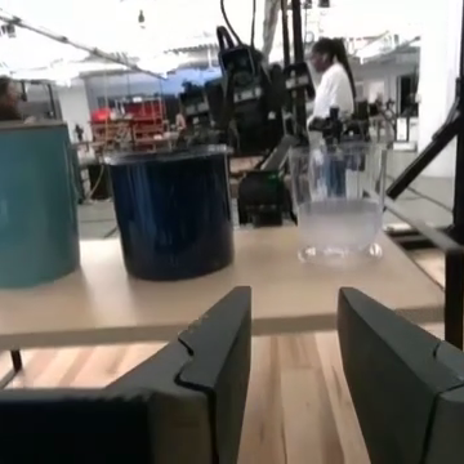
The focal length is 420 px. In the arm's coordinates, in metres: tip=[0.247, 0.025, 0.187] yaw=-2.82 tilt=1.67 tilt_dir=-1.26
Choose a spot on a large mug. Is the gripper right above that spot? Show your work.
Large mug: at (9, 200)
Spot straight below the gripper: below the image
Gap right in the image ≈ -0.182 m
Gap up in the image ≈ 0.177 m
Image right, in the arm's axes = (cos(yaw), sin(yaw)) = (cos(-2.82), sin(-2.82)) = (-0.949, -0.316)
Image up, in the arm's axes = (-sin(yaw), cos(yaw)) = (0.316, -0.949)
Move = gap right × image right + gap up × image up = -0.182 × (-0.949, -0.316) + 0.177 × (0.316, -0.949) = (0.229, -0.110) m
New position = tip + move = (0.247, 0.025) + (0.229, -0.110) = (0.476, -0.085) m
Length of the move = √(0.229² + (-0.110)²) = 0.254 m
Lined up (within 0.02 m)? 0.254 ≥ 0.02, so no
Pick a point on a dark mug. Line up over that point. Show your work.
Dark mug: at (170, 213)
Spot straight below the gripper: below the image
Gap right in the image ≈ -0.073 m
Gap up in the image ≈ 0.175 m
Image right, in the arm's axes = (cos(yaw), sin(yaw)) = (cos(-2.82), sin(-2.82)) = (-0.949, -0.316)
Image up, in the arm's axes = (-sin(yaw), cos(yaw)) = (0.316, -0.949)
Move = gap right × image right + gap up × image up = -0.073 × (-0.949, -0.316) + 0.175 × (0.316, -0.949) = (0.125, -0.143) m
New position = tip + move = (0.247, 0.025) + (0.125, -0.143) = (0.372, -0.118) m
Length of the move = √(0.125² + (-0.143)²) = 0.190 m
Lined up to begin with (within 0.02 m)? 0.190 ≥ 0.02, so no
